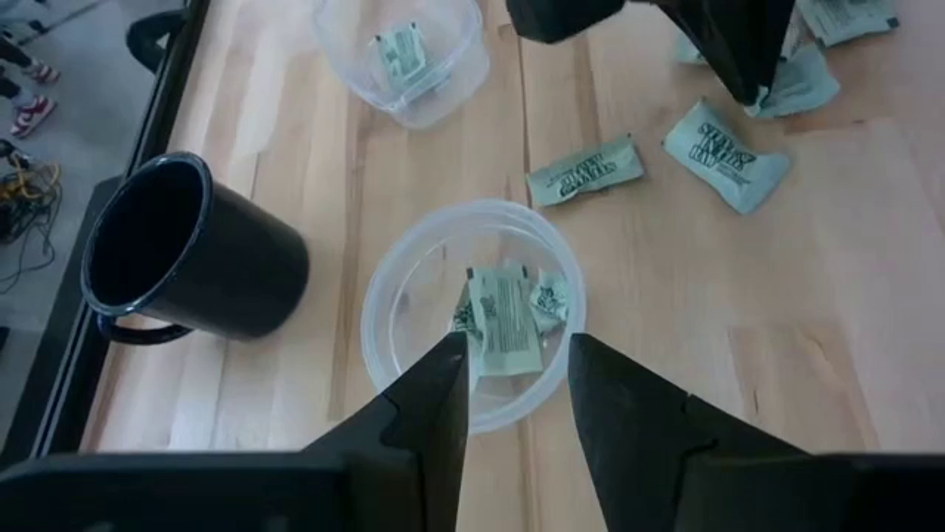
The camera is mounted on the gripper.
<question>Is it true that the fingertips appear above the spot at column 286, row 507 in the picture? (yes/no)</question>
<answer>Yes</answer>
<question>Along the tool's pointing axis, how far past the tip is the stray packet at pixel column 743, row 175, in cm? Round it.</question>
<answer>14 centimetres</answer>
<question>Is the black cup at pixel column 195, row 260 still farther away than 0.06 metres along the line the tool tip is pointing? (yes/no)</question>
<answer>Yes</answer>
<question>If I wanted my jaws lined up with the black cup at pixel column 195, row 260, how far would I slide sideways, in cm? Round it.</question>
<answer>Left 16 centimetres</answer>
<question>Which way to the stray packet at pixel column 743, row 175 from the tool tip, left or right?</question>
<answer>Right</answer>
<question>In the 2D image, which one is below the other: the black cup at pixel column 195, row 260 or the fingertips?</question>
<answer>The fingertips</answer>
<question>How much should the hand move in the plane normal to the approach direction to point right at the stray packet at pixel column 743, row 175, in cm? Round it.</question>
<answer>Right 12 centimetres, up 2 centimetres</answer>
